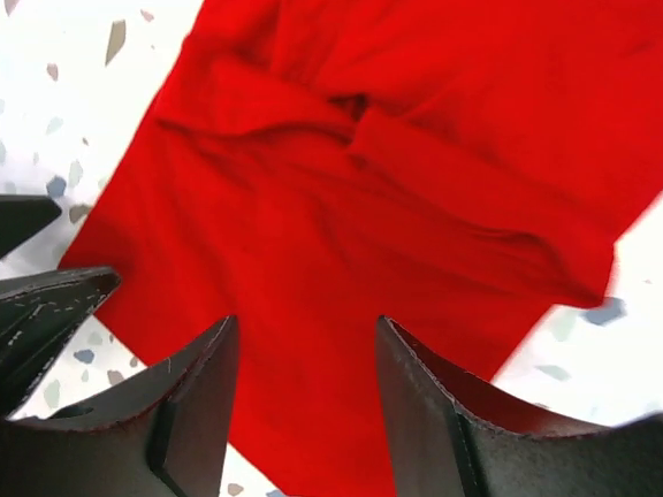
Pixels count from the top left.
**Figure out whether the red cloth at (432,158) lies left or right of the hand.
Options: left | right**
right

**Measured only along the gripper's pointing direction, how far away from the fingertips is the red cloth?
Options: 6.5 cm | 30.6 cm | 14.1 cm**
6.5 cm

